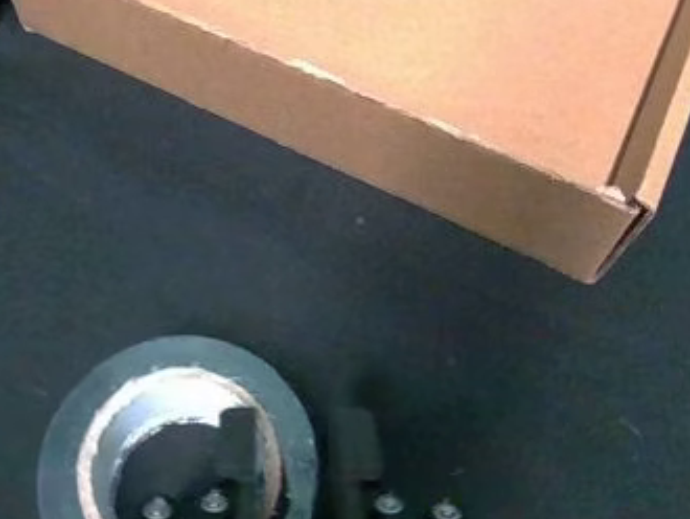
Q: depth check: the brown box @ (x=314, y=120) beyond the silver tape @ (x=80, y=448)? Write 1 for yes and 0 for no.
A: 1
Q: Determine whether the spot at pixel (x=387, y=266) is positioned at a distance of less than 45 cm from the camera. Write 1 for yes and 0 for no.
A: 1
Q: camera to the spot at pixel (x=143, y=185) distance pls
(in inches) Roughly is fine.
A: About 9 in.
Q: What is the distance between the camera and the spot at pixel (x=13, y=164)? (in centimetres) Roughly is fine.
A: About 24 cm.
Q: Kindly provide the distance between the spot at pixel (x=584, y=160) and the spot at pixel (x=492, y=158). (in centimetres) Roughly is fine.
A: About 6 cm.
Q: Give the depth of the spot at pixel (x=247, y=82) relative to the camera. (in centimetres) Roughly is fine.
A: About 23 cm.
